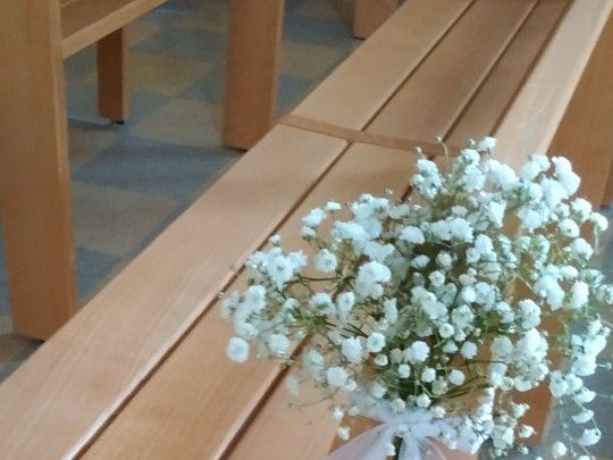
Jaw opening for the bench leg located at 112,76? Answer in a sentence. From the image, the width of the bench leg located at 112,76 is estimated at 0.06m.
Calculate the distance from the bouquet of white flowers located at 451,306 to the bench leg located at 112,76. Answer in a sentence. The bouquet of white flowers located at 451,306 and the bench leg located at 112,76 sit about 2.50m from each other.
please estimate depth for the bench leg located at 112,76
Answer in a sentence. Along the camera's viewing axis, the bench leg located at 112,76 is 3.47m out.
Say the depth of the bouquet of white flowers located at 451,306. Answer in a sentence. The camera sees the bouquet of white flowers located at 451,306 at a depth of 1.17m.
